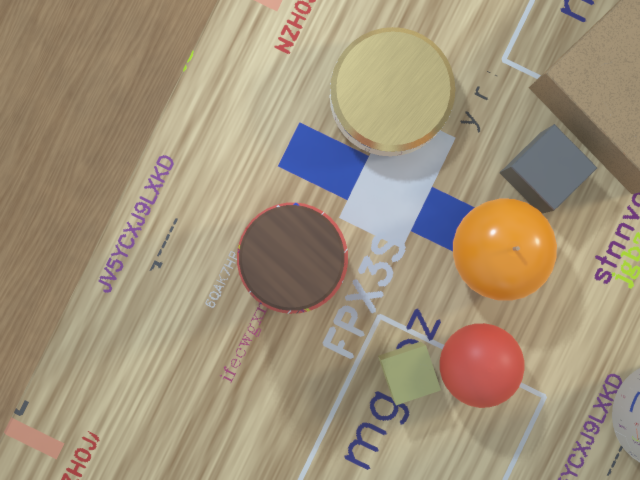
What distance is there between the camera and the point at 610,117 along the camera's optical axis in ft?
2.027

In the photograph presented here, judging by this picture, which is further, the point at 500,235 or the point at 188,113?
the point at 188,113

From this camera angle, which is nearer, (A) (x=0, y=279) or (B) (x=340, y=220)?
(B) (x=340, y=220)

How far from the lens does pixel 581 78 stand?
618mm

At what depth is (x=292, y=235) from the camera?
1.826 ft

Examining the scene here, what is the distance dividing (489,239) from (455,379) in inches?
3.73

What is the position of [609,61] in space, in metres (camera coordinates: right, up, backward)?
(0.191, 0.118, -0.619)

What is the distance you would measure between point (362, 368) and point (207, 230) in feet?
0.482

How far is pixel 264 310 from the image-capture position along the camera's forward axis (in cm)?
66.5

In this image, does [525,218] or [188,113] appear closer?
[525,218]

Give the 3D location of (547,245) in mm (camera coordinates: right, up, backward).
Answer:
(148, -4, -610)

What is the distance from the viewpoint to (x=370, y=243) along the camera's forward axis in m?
0.666

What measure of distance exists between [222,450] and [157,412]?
53 millimetres

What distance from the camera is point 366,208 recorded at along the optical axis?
2.188ft

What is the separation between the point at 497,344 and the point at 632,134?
16.4 centimetres

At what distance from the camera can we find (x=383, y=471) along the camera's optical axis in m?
0.662

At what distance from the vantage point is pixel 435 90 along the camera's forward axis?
0.634 m
